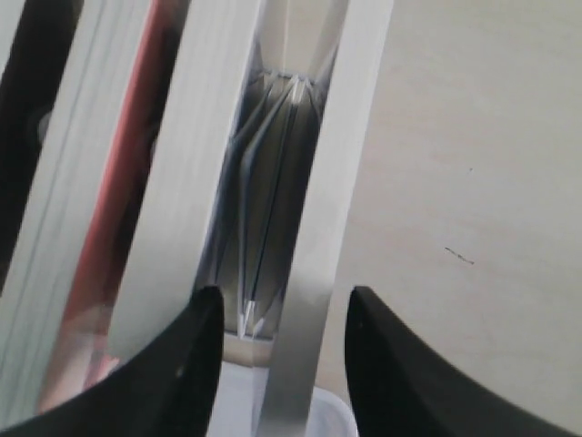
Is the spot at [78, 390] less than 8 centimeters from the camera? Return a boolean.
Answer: false
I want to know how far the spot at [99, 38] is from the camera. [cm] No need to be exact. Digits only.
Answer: 11
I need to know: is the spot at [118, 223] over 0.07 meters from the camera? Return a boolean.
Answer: true
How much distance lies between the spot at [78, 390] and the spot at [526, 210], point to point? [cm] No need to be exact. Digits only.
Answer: 30
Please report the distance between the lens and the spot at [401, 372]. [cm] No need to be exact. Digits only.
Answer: 8
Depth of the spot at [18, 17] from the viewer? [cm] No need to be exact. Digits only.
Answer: 12
